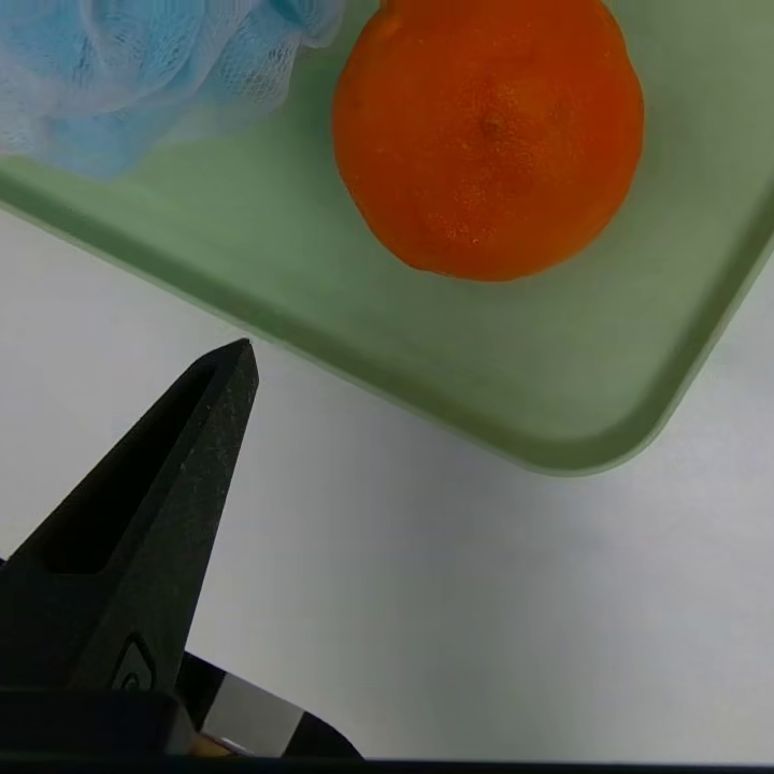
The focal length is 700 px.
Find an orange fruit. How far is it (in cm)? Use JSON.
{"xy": [488, 133], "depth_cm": 13.9}
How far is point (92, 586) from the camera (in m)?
0.07
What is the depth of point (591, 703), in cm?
26.1
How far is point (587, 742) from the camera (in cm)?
26.6
